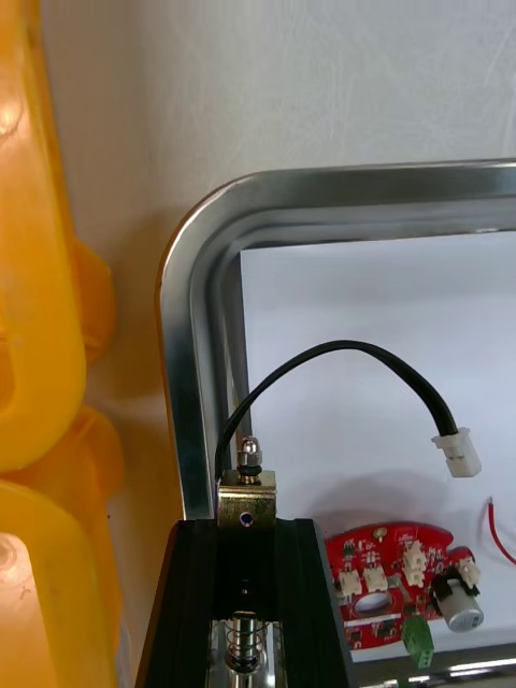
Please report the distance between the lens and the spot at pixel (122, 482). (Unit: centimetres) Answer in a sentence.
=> Measured from the camera, the spot at pixel (122, 482) is 17.8 centimetres away.
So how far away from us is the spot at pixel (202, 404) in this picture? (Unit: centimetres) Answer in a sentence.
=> The range from the camera to the spot at pixel (202, 404) is 14.0 centimetres.
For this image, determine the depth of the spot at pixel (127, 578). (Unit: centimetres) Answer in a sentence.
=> Relative to the camera, the spot at pixel (127, 578) sits at a depth of 19.1 centimetres.
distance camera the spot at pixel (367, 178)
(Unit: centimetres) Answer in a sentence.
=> Looking through the camera, the spot at pixel (367, 178) is about 12.5 centimetres away.
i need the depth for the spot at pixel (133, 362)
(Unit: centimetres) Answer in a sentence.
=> From the lens, the spot at pixel (133, 362) is about 16.6 centimetres away.
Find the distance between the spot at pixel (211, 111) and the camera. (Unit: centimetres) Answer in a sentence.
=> The distance from the camera to the spot at pixel (211, 111) is 14.6 centimetres.
